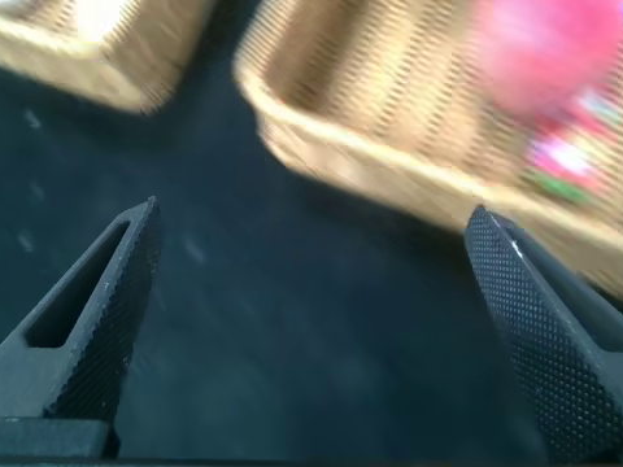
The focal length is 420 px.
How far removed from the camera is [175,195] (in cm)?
26.9

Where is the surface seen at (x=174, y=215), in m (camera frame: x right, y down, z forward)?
(-0.088, -0.011, 0.266)

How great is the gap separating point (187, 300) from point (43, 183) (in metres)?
0.134

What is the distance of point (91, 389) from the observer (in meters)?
0.076

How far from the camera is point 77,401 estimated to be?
0.070 m

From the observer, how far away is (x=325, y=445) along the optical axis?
0.231m

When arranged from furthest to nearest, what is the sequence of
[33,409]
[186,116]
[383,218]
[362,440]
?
[186,116]
[383,218]
[362,440]
[33,409]

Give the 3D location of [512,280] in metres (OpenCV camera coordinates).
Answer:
(0.049, 0.012, 0.106)

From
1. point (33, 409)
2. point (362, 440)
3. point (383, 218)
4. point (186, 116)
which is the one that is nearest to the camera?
point (33, 409)

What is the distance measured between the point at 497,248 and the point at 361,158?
0.113 meters

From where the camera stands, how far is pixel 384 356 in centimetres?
23.9

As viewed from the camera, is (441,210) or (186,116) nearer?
(441,210)

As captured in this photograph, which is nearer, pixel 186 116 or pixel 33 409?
pixel 33 409

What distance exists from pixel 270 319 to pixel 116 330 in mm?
164

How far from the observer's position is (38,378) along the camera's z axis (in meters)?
0.067

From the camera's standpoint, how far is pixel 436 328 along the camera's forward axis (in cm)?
24.1

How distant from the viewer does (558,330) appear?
88 millimetres

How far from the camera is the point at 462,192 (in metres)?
0.191

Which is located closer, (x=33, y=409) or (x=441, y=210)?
(x=33, y=409)

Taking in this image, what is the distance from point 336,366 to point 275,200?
0.106 metres

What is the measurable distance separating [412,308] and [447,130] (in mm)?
108

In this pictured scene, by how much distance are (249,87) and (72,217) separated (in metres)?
0.157

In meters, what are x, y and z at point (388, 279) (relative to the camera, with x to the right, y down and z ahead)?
(0.044, 0.027, 0.249)
